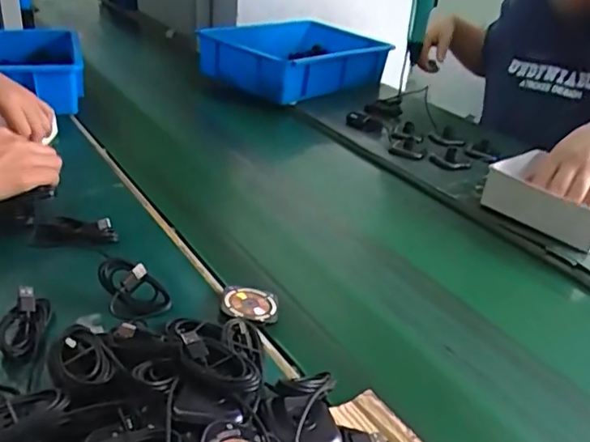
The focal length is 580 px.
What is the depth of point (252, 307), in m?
0.59
